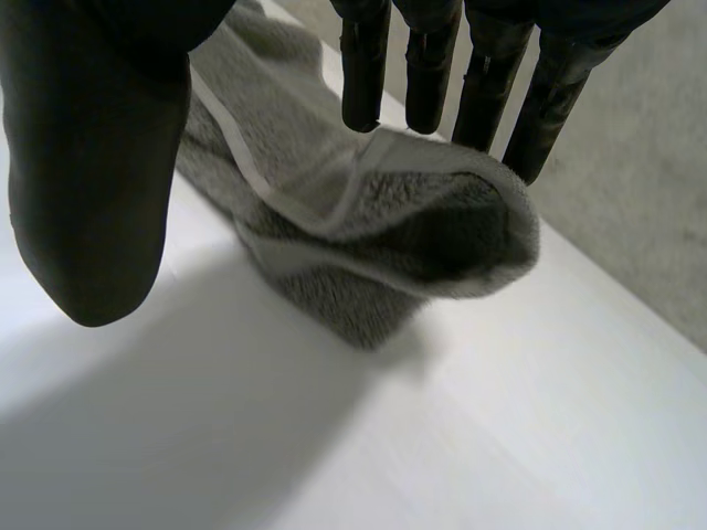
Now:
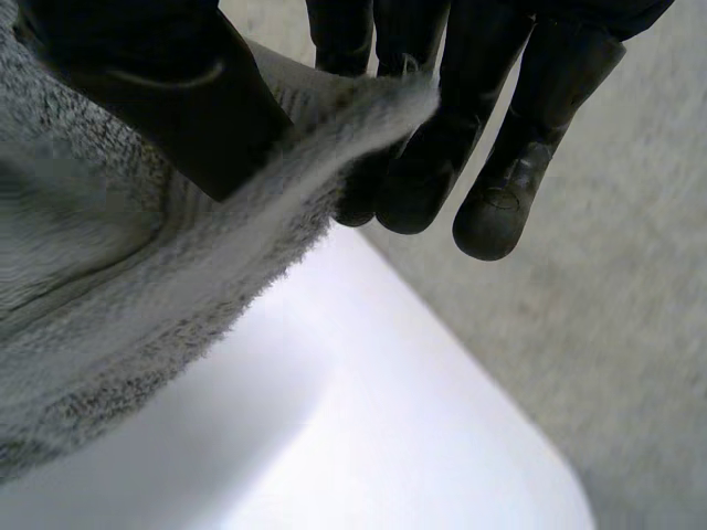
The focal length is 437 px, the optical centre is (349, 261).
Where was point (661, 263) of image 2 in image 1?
out of view
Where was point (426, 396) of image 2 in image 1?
[607, 324]
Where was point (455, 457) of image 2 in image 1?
[651, 377]
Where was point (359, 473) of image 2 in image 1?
[581, 379]
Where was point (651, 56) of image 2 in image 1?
out of view
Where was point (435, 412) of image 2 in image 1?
[619, 338]
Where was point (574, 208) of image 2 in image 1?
out of view
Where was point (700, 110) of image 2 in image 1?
out of view
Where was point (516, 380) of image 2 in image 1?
[684, 313]
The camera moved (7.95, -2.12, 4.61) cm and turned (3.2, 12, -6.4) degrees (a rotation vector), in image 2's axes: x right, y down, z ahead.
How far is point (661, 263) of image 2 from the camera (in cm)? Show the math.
Match in image 1: out of view, so can't triangulate
Depth by eye ≈ 56.8 cm
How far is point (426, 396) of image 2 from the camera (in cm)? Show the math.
Match in image 1: (607, 324)
Lens distortion: small
With the camera's turn undone = (607, 324) rotated by (-3.2, -12, 6.4) degrees = (489, 364)
Shift in x = 489 - 426 = 63 px
Pixels from centre = 489 - 349 = 140 px
Depth = (focal length · move right - pixels from centre · move ahead) / shift = (437 · 7.95 - 140 · 4.61) / 63 = (3474.15 - 645.4) / 63 = 2828.75 / 63 = 44.9 cm
